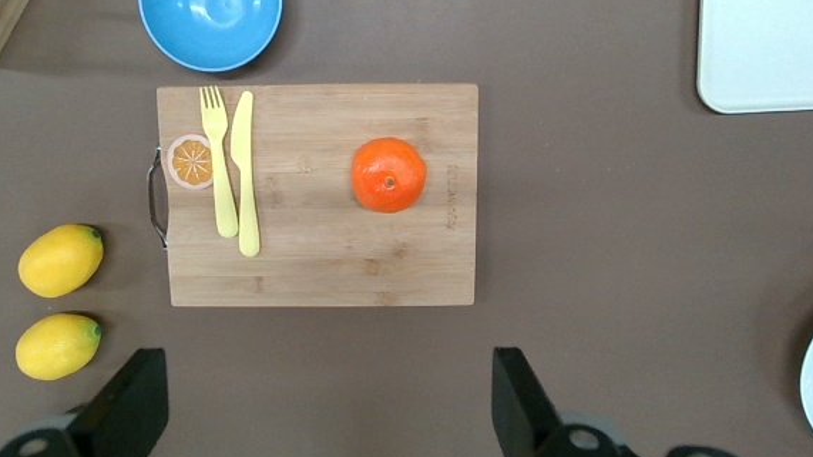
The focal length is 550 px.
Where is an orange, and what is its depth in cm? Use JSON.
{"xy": [387, 165], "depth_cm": 51.4}
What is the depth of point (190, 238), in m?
0.582
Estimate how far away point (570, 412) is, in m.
0.622
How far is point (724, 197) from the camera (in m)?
0.587
